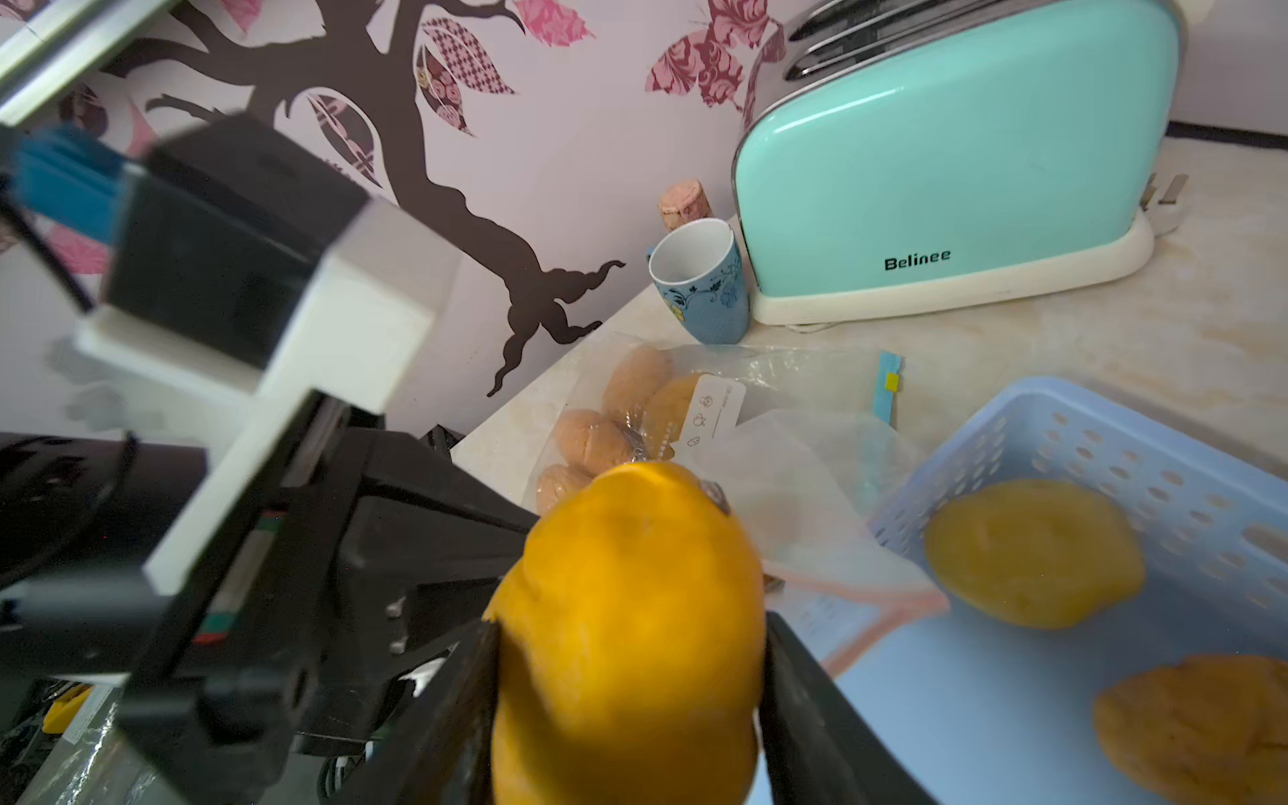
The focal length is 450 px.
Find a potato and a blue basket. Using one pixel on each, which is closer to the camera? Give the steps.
Potato: at (641, 376), depth ~ 41.6 cm
Blue basket: at (973, 691), depth ~ 24.1 cm
Depths: 24.1 < 41.6
Answer: blue basket
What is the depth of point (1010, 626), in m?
0.248
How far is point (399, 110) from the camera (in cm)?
42.9
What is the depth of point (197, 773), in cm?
10.1
